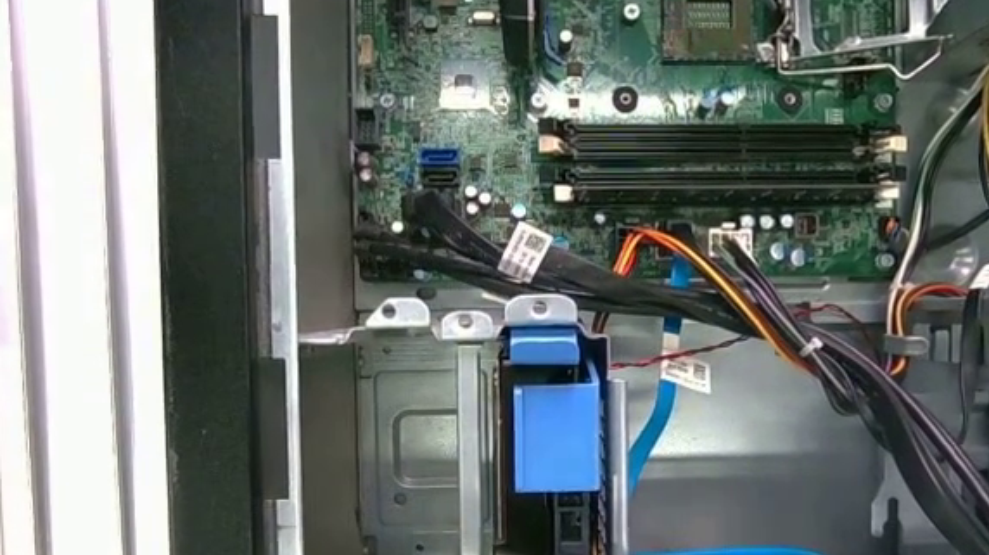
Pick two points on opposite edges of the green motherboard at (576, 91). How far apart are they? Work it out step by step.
Physical size ≈ 24.4 cm
Opposite edges: (357, 91), (894, 91)
Size in pixels = 894 - 357 = 537 px
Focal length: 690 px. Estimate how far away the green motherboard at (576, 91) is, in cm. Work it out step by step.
Distance from the camera = focal length · physical size / size in pixels = 690 · 24.4 / 537 = 31.4 cm
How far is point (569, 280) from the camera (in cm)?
24.3
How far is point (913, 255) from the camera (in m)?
0.307
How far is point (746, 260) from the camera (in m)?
0.270
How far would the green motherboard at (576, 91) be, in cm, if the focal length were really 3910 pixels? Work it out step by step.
Distance from the camera = focal length · physical size / size in pixels = 3910 · 24.4 / 537 = 177.7 cm
